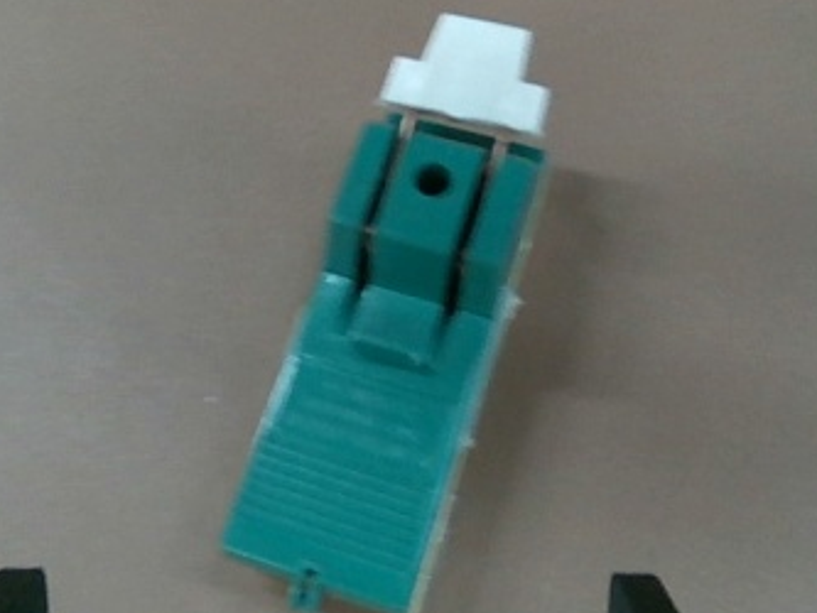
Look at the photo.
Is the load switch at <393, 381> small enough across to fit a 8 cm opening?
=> Yes.
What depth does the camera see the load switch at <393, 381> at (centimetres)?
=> 21.3 cm.
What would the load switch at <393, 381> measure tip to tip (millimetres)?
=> 140 mm.
